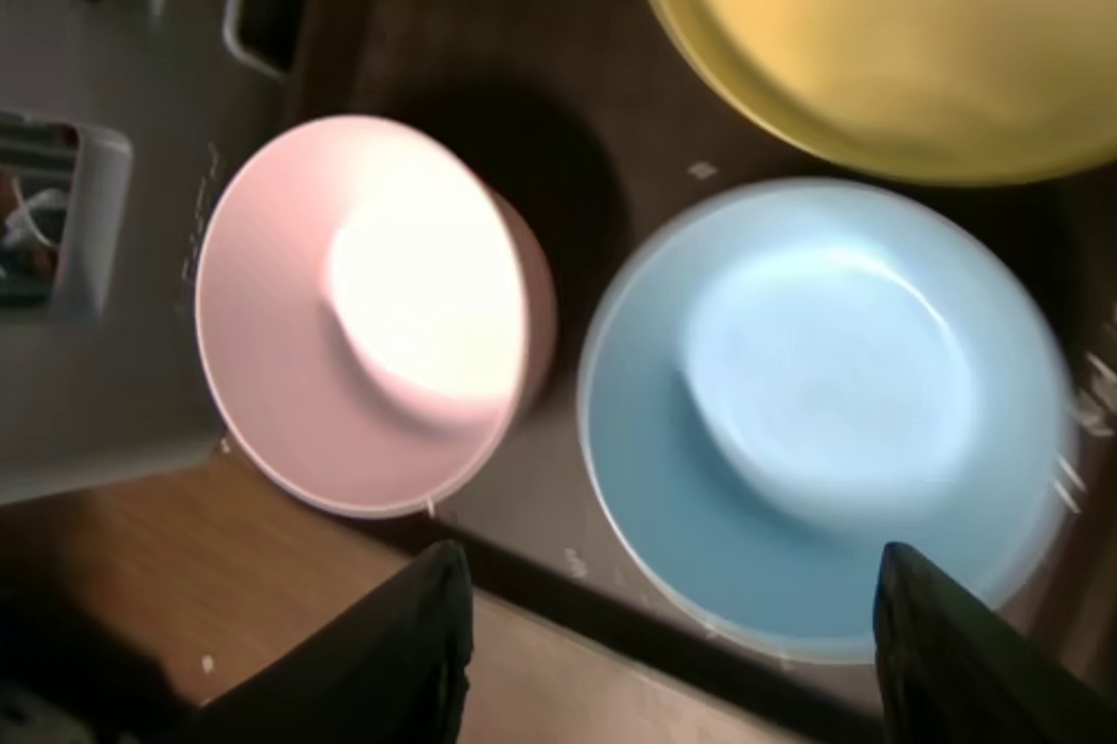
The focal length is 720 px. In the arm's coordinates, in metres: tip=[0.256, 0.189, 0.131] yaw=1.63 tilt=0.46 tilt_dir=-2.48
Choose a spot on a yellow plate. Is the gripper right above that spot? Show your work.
Yellow plate: at (944, 63)
Spot straight below the gripper: (783, 430)
Gap right in the image ≈ 0.045 m
Gap up in the image ≈ 0.110 m
Image right, in the arm's axes = (cos(yaw), sin(yaw)) = (cos(1.63), sin(1.63)) = (-0.059, 0.998)
Image up, in the arm's axes = (-sin(yaw), cos(yaw)) = (-0.998, -0.059)
Move = gap right × image right + gap up × image up = 0.045 × (-0.059, 0.998) + 0.110 × (-0.998, -0.059) = (-0.112, 0.038) m
Goal = tip + move = (0.256, 0.189) + (-0.112, 0.038) = (0.144, 0.227) m
Length of the move = √((-0.112)² + 0.038²) = 0.118 m
Lined up (within 0.02 m)? 0.118 ≥ 0.02, so no
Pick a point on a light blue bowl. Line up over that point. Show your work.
Light blue bowl: at (827, 418)
Spot straight below the gripper: (783, 430)
Gap right in the image ≈ 0.013 m
Gap up in the image ≈ 0.004 m
Image right, in the arm's axes = (cos(yaw), sin(yaw)) = (cos(1.63), sin(1.63)) = (-0.059, 0.998)
Image up, in the arm's axes = (-sin(yaw), cos(yaw)) = (-0.998, -0.059)
Move = gap right × image right + gap up × image up = 0.013 × (-0.059, 0.998) + 0.004 × (-0.998, -0.059) = (-0.005, 0.013) m
Goal = tip + move = (0.256, 0.189) + (-0.005, 0.013) = (0.251, 0.202) m
Length of the move = √((-0.005)² + 0.013²) = 0.014 m
Lined up already (within 0.02 m)? 0.014 < 0.02, so yes
